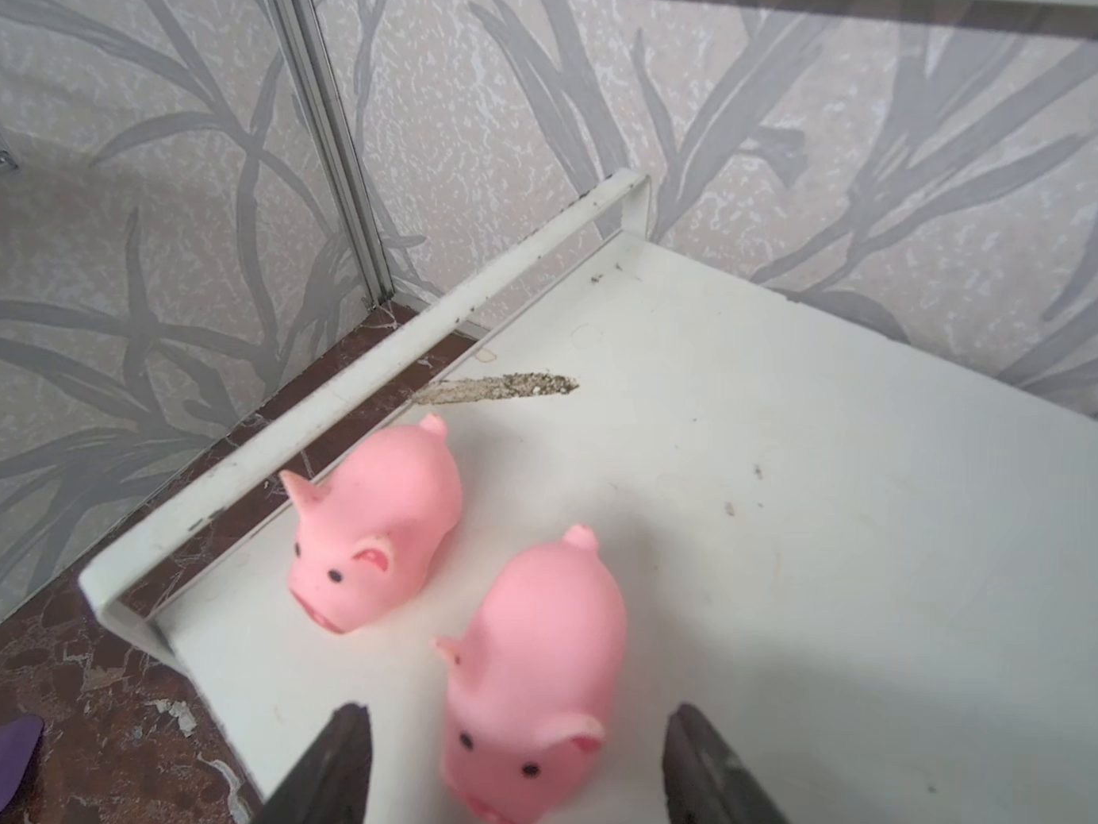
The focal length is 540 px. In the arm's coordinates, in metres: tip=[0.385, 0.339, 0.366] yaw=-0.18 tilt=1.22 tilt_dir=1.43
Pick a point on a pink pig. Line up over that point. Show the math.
Pink pig: at (538, 657)
Where the gripper would land: (504, 727)
Offset right in the image ≈ 0.007 m
Offset up in the image ≈ 0.006 m
Image right, in the arm's axes = (cos(yaw), sin(yaw)) = (cos(-0.18), sin(-0.18)) = (0.984, -0.179)
Image up, in the arm's axes = (-sin(yaw), cos(yaw)) = (0.179, 0.984)
Move = offset right × image right + offset up × image up = 0.007 × (0.984, -0.179) + 0.006 × (0.179, 0.984) = (0.008, 0.005) m
New position = tip + move = (0.385, 0.339) + (0.008, 0.005) = (0.393, 0.344) m
Length of the move = √(0.008² + 0.005²) = 0.009 m
Lined up already (within 0.02 m)? 0.009 < 0.02, so yes
